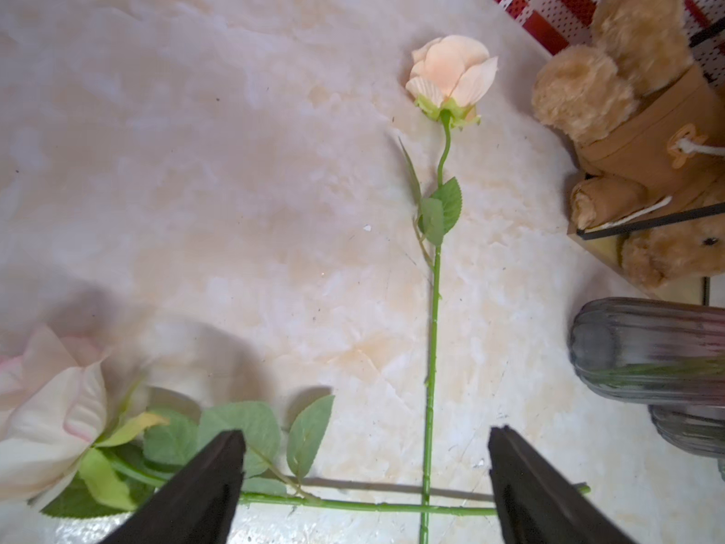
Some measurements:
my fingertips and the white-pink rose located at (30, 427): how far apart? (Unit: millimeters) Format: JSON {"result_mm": 152}
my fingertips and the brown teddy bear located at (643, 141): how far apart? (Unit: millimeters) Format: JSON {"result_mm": 386}
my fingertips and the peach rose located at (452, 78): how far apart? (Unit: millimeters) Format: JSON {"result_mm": 280}
